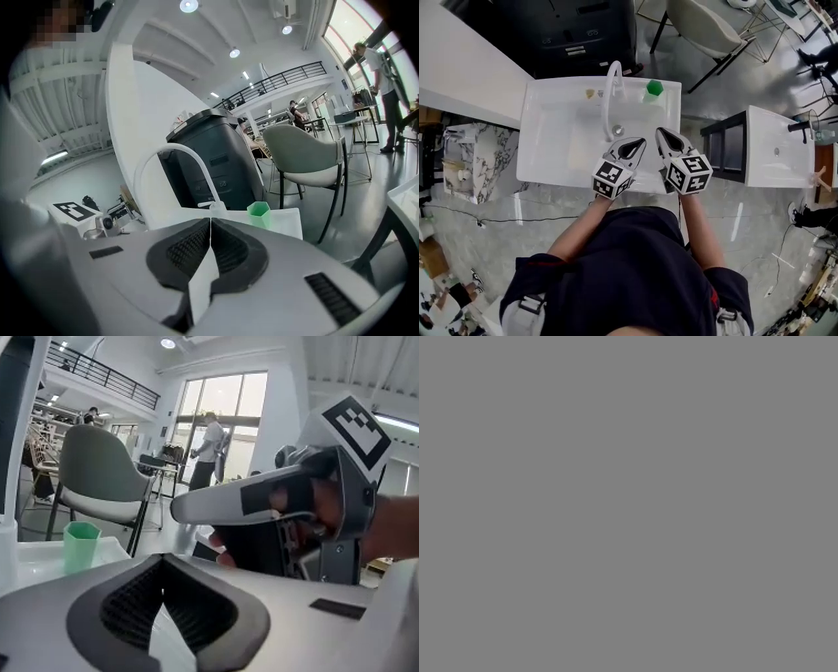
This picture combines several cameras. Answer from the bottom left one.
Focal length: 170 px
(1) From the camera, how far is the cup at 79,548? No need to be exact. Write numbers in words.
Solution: Twenty-two centimetres.
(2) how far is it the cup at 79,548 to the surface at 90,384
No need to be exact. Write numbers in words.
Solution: Five hundred seventy-six centimetres.
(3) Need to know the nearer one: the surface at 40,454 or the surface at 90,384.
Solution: The surface at 40,454.
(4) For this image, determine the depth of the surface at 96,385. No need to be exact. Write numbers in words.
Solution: Three hundred fifty centimetres.
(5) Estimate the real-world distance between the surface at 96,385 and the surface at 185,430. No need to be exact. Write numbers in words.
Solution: Three hundred forty centimetres.
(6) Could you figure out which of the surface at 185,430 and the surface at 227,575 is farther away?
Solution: The surface at 185,430.
